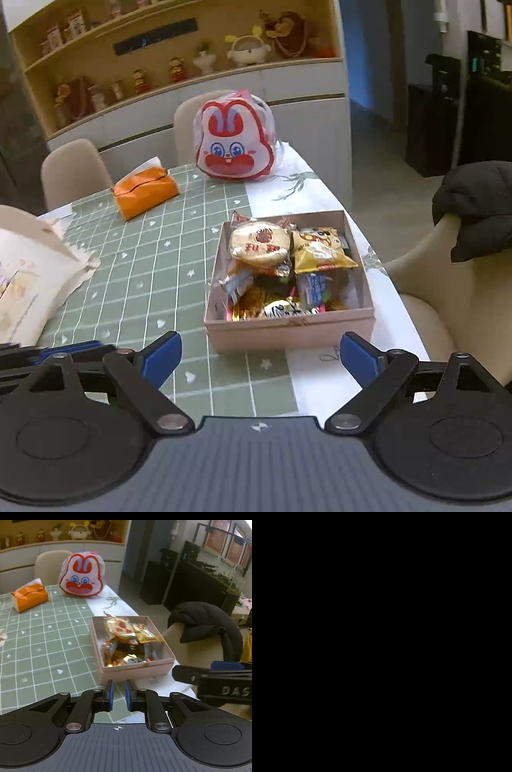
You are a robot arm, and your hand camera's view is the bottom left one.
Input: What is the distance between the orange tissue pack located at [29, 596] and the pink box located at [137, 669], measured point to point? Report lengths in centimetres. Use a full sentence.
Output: The orange tissue pack located at [29, 596] and the pink box located at [137, 669] are 51.0 cm apart.
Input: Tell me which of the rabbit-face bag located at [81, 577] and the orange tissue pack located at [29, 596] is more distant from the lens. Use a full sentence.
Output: Seen from the camera, of the rabbit-face bag located at [81, 577] and the orange tissue pack located at [29, 596] the further one is the rabbit-face bag.
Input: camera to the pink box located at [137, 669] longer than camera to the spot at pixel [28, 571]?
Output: No.
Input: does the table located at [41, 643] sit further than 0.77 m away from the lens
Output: No.
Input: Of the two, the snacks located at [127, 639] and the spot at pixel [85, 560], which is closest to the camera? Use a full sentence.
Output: Between the spot at pixel [85, 560] and the snacks located at [127, 639], the nearer to the camera turns out to be the snacks located at [127, 639].
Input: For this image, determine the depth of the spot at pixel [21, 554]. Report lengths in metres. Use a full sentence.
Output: The spot at pixel [21, 554] lies at roughly 0.903 m from the camera.
